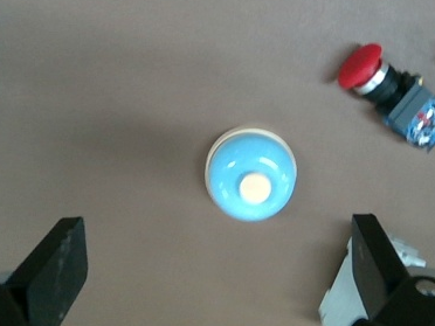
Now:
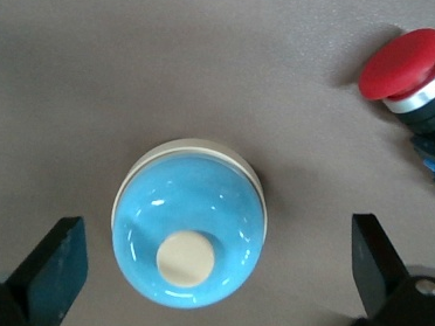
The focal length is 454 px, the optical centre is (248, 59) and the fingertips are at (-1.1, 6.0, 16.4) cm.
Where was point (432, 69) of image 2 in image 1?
[377, 66]
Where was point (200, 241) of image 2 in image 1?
[262, 179]
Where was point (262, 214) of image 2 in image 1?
[293, 164]
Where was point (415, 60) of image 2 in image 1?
[367, 62]
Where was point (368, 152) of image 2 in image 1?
[350, 119]
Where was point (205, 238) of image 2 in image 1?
[264, 178]
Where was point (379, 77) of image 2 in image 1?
[348, 75]
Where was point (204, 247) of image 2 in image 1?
[264, 182]
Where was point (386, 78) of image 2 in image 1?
[352, 75]
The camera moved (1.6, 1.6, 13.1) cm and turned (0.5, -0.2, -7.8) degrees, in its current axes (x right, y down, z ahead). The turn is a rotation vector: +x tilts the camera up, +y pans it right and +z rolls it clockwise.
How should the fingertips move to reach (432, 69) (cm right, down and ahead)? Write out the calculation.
In image 1: (377, 66)
Lens distortion: small
Without the rotation = (377, 66) rotated by (-0.5, 0.2, 7.8) degrees = (376, 88)
Disparity in x = 376 - 432 = -56 px
Pixels from centre = 376 - 248 = 128 px
Depth = (focal length · move right - pixels from centre · move ahead) / disparity = (454 · 1.6 - 128 · 13.1) / (-56) = (726.4 - 1676.8) / (-56) = -950.4 / (-56) = 17.0 cm
Right of the camera = (x - centre x) · depth / focal length = (432 - 248) · 17.0 / 454 = 6.9 cm
Down from the camera = (y - centre y) · depth / focal length = (69 - 59) · 17.0 / 454 = 0.4 cm
Offset = (right, down, depth) - fingertips = (6.9, 0.4, 17.0) - (-1.1, 6.0, 16.4) = (8.0, -5.6, 0.6) cm
Between the fingers? no
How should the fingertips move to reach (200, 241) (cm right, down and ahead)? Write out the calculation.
In image 1: (262, 179)
Lens distortion: small
Without the rotation = (262, 179) rotated by (-0.5, 0.2, 7.8) degrees = (247, 184)
Disparity in y = 184 - 241 = -57 px
Pixels from centre = 184 - 59 = 125 px
Depth = (focal length · move down - pixels from centre · move ahead) / disparity = (454 · 1.6 - 125 · 13.1) / (-57) = (726.4 - 1637.5) / (-57) = -911.1 / (-57) = 16.0 cm
Right of the camera = (x - centre x) · depth / focal length = (200 - 248) · 16.0 / 454 = -1.7 cm
Down from the camera = (y - centre y) · depth / focal length = (241 - 59) · 16.0 / 454 = 6.4 cm
Offset = (right, down, depth) - fingertips = (-1.7, 6.4, 16.0) - (-1.1, 6.0, 16.4) = (-0.6, 0.4, -0.4) cm
Between the fingers? yes
